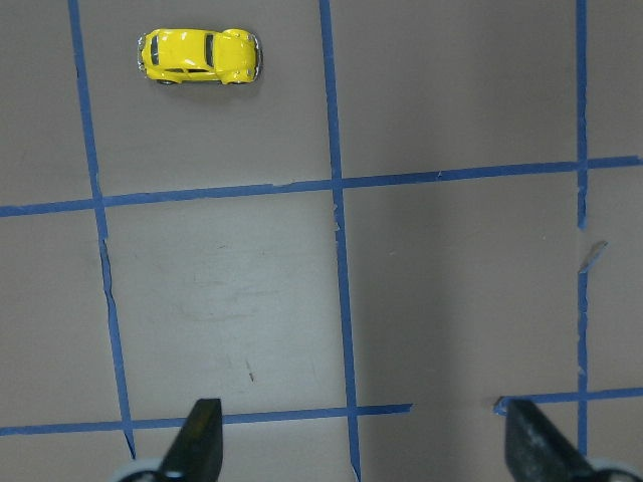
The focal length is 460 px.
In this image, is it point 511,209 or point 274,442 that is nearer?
point 511,209

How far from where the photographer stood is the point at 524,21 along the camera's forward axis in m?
0.44

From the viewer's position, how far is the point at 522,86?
1.478ft

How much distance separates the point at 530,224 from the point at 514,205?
2.6 cm

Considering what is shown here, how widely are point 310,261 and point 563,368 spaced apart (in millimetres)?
287

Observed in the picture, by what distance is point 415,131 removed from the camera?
0.46m

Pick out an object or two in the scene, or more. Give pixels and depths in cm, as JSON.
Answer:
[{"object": "yellow beetle car", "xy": [199, 55], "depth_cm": 42.2}]

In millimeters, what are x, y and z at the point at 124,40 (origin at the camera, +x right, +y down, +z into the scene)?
(-197, -195, 452)

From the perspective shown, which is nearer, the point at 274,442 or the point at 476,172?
the point at 476,172

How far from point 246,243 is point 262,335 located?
0.10 m

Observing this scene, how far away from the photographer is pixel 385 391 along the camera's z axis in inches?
19.35

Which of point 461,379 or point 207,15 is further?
point 461,379

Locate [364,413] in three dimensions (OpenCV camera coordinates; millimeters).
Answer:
(41, 185, 495)

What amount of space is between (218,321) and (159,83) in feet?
0.81

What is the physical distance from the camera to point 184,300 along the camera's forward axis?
18.97 inches

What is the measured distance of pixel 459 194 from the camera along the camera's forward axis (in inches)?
18.28

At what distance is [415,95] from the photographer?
453 mm

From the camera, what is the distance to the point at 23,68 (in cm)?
45.4
